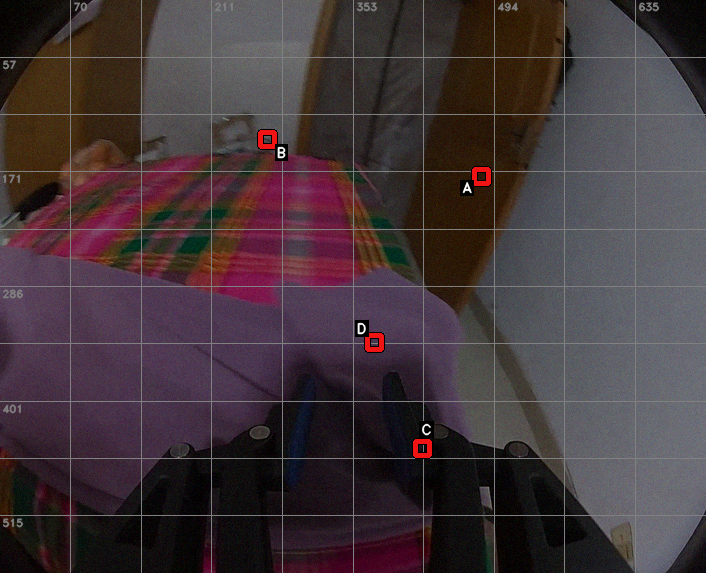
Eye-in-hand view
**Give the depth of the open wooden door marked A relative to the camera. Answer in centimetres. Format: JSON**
{"value_cm": 95.4}

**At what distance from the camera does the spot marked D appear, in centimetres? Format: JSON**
{"value_cm": 15.3}

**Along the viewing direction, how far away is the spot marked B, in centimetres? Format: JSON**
{"value_cm": 107.4}

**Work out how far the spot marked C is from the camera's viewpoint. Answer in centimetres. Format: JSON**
{"value_cm": 7.3}

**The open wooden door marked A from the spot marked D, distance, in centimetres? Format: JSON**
{"value_cm": 113.2}

